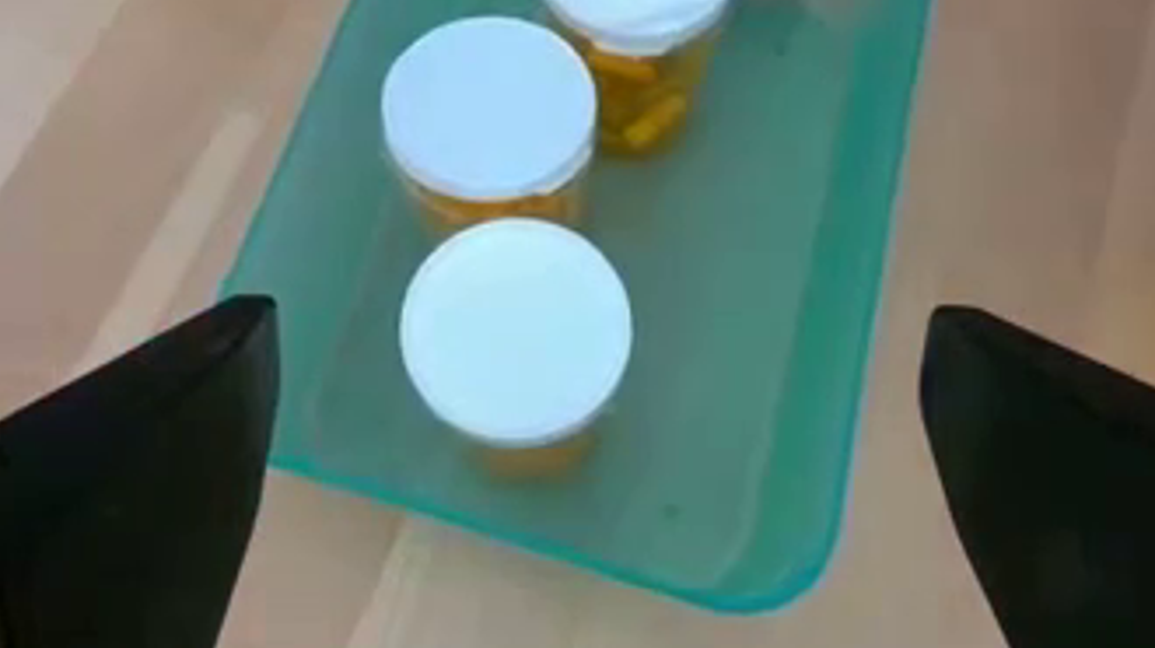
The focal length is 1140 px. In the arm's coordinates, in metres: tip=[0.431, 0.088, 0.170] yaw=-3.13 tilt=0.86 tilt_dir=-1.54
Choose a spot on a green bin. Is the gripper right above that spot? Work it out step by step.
Green bin: pixel (841, 443)
Spot straight below the gripper: (561, 620)
Error right in the picture ~ 0.069 m
Error up in the picture ~ 0.040 m
Picture right, in the arm's axes = (cos(yaw), sin(yaw)) = (cos(-3.13), sin(-3.13)) = (-1.000, -0.012)
Picture up, in the arm's axes = (-sin(yaw), cos(yaw)) = (0.012, -1.000)
Move = error right * picture right + error up * picture up = 0.069 * (-1.000, -0.012) + 0.040 * (0.012, -1.000) = (-0.069, -0.041) m
Goal = tip + move = (0.431, 0.088) + (-0.069, -0.041) = (0.362, 0.047) m
Distance to move = sqrt((-0.069)**2 + (-0.041)**2) = 0.080 m
Lined up (within 0.02 m)? 0.080 >= 0.02, so no
